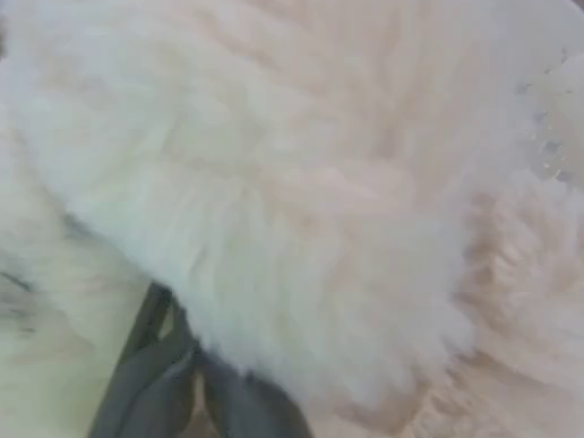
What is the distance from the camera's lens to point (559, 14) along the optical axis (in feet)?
0.66

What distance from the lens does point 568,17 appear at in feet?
0.65

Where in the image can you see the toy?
(240, 122)

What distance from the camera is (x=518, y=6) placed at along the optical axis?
0.669 ft

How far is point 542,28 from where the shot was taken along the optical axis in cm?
20.6

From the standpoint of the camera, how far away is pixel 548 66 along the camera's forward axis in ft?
0.70
